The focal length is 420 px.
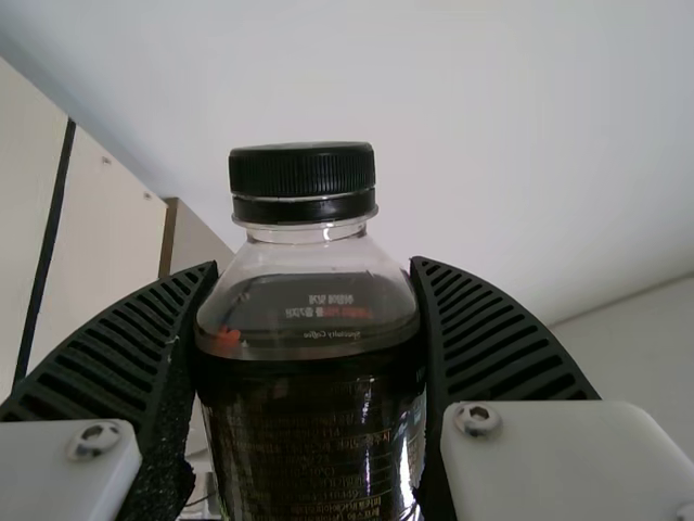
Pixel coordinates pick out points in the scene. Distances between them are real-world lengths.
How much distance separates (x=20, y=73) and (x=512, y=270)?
1.109 metres

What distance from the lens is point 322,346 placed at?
0.089 meters

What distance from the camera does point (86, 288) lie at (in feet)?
2.096

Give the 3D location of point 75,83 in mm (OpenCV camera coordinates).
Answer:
(-394, -247, 606)

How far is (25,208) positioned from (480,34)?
642 mm

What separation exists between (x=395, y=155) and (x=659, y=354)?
124.7 centimetres

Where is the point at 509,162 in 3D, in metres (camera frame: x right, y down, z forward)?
(0.297, -0.168, 0.772)

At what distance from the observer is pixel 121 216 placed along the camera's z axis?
740 mm

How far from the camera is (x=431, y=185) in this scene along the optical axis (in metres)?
0.822

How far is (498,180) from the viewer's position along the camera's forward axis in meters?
0.818

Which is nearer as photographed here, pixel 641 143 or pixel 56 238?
pixel 56 238

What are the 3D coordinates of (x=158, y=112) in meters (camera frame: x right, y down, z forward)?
(-0.293, -0.220, 0.653)

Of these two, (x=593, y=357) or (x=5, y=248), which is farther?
(x=593, y=357)

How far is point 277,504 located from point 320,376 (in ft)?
0.108

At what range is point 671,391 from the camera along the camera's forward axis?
1.343 meters

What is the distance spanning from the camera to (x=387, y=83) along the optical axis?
61.4 centimetres

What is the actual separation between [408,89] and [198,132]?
342mm

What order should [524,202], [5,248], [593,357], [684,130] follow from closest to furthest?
[5,248] < [684,130] < [524,202] < [593,357]

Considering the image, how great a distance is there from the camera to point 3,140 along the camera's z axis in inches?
20.55

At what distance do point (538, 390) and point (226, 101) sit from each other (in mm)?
650

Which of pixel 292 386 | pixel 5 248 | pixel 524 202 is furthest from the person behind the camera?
pixel 524 202

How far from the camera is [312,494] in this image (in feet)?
0.303
